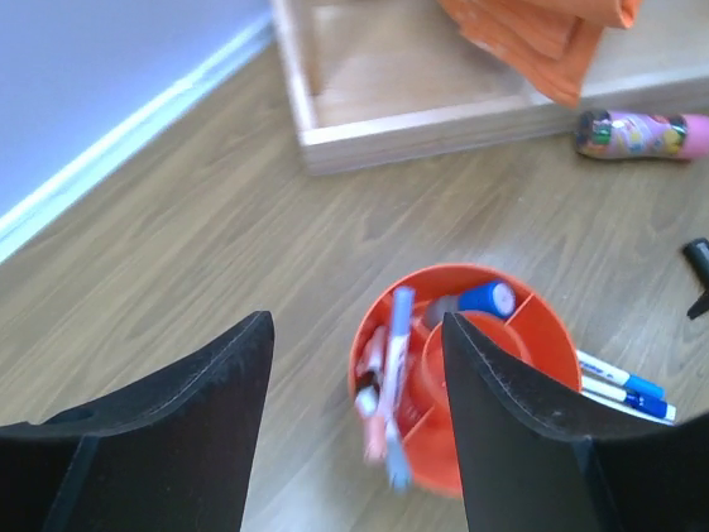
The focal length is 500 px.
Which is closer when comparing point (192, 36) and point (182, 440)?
point (182, 440)

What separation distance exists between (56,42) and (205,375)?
436 mm

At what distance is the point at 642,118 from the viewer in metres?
0.457

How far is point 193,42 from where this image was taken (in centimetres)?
52.4

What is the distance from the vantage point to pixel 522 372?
0.095 metres

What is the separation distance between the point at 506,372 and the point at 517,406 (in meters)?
0.017

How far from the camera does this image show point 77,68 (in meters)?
0.442

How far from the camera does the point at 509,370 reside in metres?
0.096

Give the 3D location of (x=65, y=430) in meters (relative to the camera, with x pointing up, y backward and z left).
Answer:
(-0.022, -0.066, 0.038)

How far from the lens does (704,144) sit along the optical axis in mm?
458

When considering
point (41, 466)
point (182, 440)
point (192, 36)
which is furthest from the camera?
point (192, 36)

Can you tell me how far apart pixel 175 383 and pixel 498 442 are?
0.193 feet

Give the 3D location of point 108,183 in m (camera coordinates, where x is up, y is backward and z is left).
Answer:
(0.079, -0.482, 0.236)

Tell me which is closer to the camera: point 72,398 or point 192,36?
point 72,398

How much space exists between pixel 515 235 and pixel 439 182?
0.292 ft

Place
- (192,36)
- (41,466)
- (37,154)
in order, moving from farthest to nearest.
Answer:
(192,36)
(37,154)
(41,466)

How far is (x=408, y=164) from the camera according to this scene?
0.488 meters

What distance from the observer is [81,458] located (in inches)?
2.20

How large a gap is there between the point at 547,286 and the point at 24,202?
0.493 metres

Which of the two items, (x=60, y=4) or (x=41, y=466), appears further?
(x=60, y=4)

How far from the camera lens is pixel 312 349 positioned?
1.370 ft

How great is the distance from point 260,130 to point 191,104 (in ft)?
0.274

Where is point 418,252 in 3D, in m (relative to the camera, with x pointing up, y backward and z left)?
(0.013, -0.451, -0.059)
